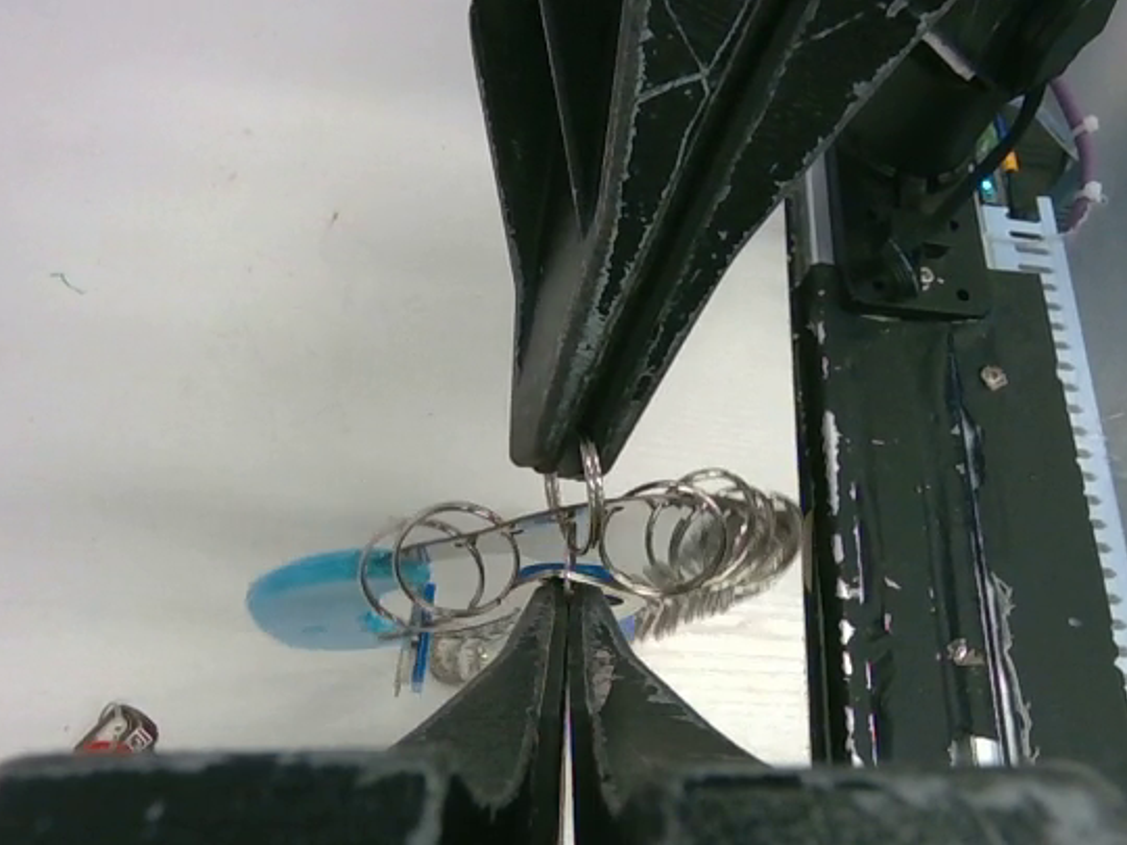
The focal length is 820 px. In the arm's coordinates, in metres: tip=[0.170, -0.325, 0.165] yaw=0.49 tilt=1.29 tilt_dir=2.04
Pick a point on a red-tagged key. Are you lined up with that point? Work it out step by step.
Red-tagged key: at (124, 733)
Where the gripper would land if it went straight down: (540, 719)
Offset right in the picture ≈ -0.138 m
Offset up in the picture ≈ -0.007 m
Picture right, in the arm's axes = (cos(yaw), sin(yaw)) = (cos(0.49), sin(0.49)) = (0.882, 0.471)
Picture up, in the arm's axes = (-sin(yaw), cos(yaw)) = (-0.471, 0.882)
Move = offset right × picture right + offset up × picture up = -0.138 × (0.882, 0.471) + (-0.007) × (-0.471, 0.882) = (-0.118, -0.071) m
New position = tip + move = (0.170, -0.325) + (-0.118, -0.071) = (0.052, -0.396) m
Distance to move = √((-0.118)² + (-0.071)²) = 0.138 m
Lined up (within 0.02 m)? 0.138 ≥ 0.02, so no
